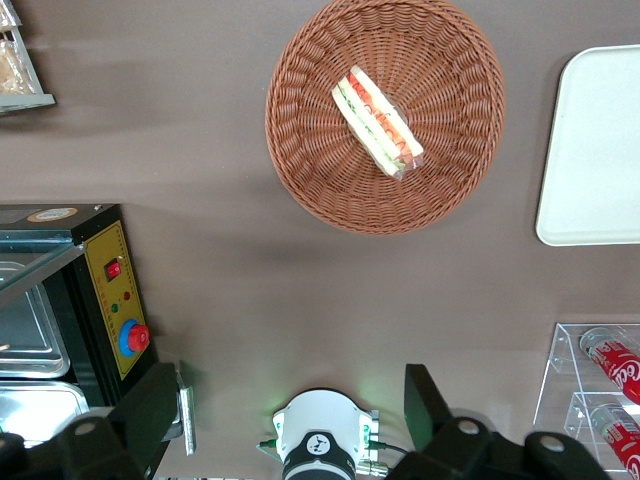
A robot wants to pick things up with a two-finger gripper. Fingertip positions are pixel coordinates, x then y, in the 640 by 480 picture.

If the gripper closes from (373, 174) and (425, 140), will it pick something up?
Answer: Yes

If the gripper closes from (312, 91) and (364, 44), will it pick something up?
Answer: No

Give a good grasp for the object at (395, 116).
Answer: [[371, 178], [423, 119]]

